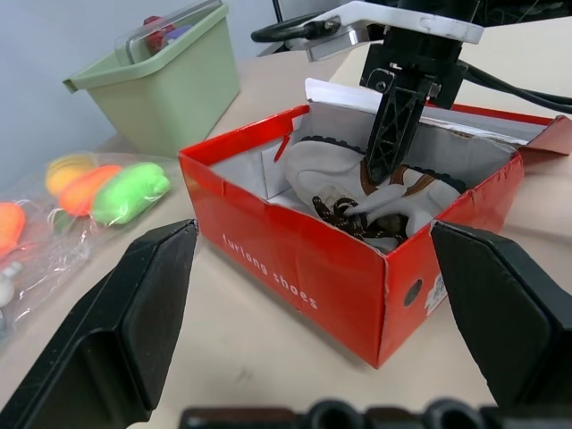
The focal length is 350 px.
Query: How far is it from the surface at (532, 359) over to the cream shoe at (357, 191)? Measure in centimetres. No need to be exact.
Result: about 20 centimetres
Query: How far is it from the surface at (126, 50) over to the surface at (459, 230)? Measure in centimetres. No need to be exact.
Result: about 46 centimetres
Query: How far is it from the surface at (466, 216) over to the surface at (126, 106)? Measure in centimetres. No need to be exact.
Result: about 42 centimetres
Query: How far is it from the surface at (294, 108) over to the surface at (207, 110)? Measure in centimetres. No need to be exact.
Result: about 24 centimetres
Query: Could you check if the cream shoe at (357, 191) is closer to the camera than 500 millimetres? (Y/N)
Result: Y
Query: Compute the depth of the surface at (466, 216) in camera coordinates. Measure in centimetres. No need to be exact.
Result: about 18 centimetres
